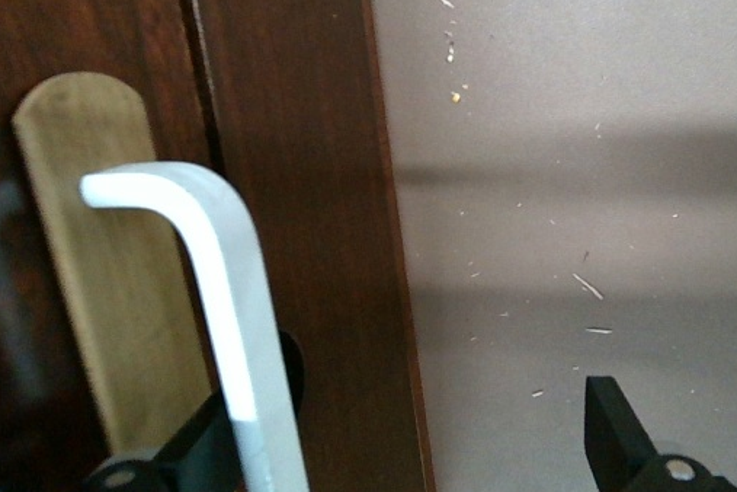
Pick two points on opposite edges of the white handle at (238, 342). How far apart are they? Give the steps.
Real size ≈ 7.8 cm
Endpoints: (143, 163), (303, 463)
Size in the image = √((303 - 143)² + (463 - 163)²) = 340 px
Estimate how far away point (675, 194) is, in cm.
23.4
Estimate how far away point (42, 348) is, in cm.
11.1
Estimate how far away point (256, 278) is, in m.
0.118
